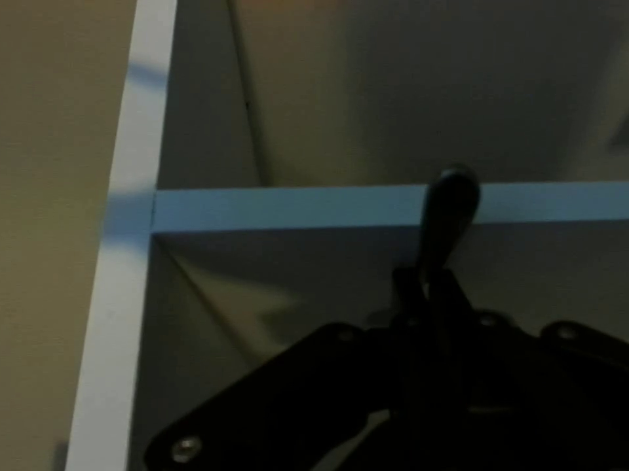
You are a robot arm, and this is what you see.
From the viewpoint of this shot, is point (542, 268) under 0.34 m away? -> Yes
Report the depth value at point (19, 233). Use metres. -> 0.485
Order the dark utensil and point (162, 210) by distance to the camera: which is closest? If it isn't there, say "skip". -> dark utensil
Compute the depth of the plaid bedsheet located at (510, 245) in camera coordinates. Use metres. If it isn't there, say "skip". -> skip
